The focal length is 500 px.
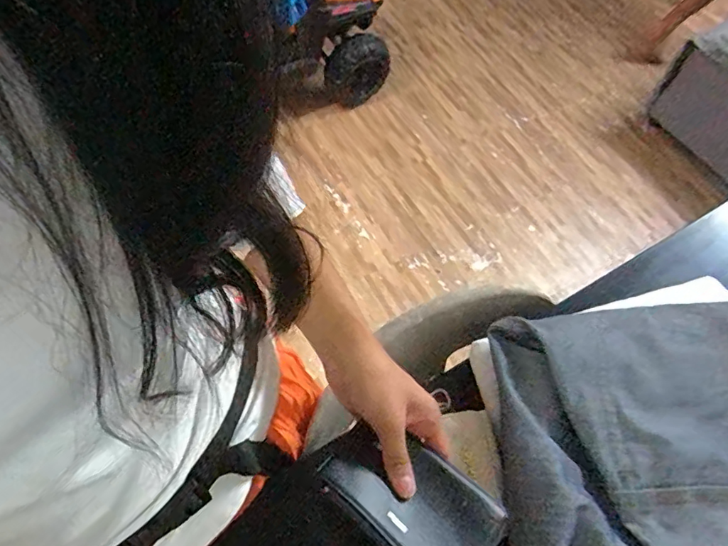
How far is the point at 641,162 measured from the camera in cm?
177.1

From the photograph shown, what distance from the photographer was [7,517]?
0.22m

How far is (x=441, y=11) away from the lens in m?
2.14

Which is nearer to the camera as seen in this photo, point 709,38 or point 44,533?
point 44,533

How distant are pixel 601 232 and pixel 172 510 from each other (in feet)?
5.13

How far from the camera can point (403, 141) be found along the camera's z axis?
1.72 m

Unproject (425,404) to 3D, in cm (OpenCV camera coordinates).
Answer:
(4.7, 10.1, 38.3)

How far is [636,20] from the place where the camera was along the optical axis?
218.5 cm

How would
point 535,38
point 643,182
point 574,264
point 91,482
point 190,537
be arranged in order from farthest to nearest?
point 535,38 > point 643,182 > point 574,264 > point 190,537 > point 91,482

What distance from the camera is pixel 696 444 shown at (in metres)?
0.43

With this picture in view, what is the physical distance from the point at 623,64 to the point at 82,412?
2282 millimetres

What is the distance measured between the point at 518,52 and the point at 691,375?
1887mm

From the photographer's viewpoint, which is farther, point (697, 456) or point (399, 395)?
point (697, 456)

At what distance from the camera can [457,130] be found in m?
1.77

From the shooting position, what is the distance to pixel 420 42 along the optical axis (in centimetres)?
199.3

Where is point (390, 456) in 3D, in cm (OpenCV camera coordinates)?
(1.9, 13.4, 36.1)

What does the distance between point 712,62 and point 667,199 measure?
0.45 m

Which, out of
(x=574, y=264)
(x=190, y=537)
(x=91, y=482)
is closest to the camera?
(x=91, y=482)

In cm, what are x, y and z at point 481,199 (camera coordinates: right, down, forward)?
(38.2, -23.8, 161.9)

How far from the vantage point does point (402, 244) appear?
1.50 m

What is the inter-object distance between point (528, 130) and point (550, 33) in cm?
63.6

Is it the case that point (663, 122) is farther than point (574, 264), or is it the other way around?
point (663, 122)

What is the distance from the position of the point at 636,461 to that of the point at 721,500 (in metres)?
0.07
